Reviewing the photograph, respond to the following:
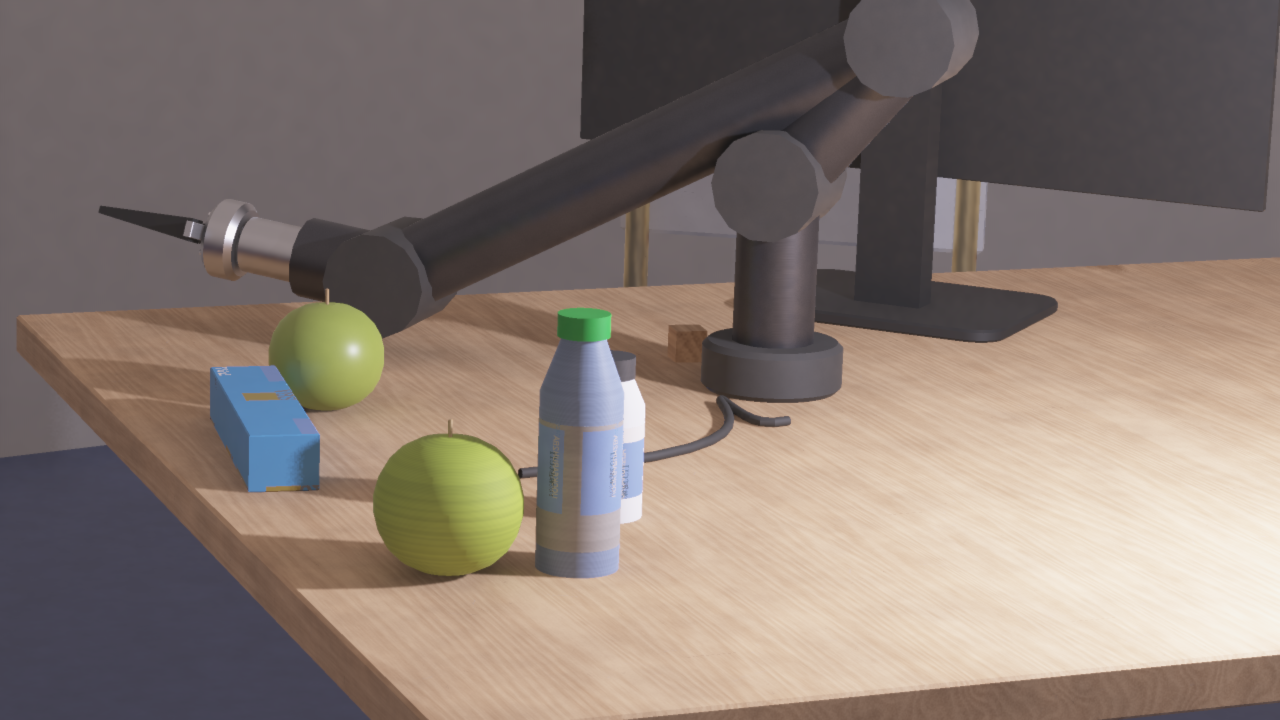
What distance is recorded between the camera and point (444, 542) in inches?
70.22

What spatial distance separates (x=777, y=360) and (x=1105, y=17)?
426 mm

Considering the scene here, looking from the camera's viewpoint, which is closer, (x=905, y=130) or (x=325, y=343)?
(x=325, y=343)

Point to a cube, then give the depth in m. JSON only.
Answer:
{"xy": [685, 342], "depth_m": 2.374}

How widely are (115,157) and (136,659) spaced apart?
4.122 ft

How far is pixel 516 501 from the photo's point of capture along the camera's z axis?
1.804 m

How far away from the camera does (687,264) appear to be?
19.640 feet

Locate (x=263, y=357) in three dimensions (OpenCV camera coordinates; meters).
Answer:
(-0.272, -0.002, 2.346)

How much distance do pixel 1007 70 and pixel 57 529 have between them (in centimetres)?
267.2

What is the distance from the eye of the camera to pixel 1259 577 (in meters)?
1.872

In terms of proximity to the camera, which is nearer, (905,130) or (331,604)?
(331,604)

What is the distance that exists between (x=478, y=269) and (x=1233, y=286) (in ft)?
2.425

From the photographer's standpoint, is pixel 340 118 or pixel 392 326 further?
pixel 340 118

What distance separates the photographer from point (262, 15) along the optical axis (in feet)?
17.668

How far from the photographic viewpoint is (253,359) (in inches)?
92.07

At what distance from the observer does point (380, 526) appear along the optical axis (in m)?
1.805

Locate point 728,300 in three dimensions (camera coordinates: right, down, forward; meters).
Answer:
(0.071, -0.048, 2.606)

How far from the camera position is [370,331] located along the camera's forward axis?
2.177 metres

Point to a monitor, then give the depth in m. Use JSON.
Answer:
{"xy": [992, 121], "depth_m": 2.522}
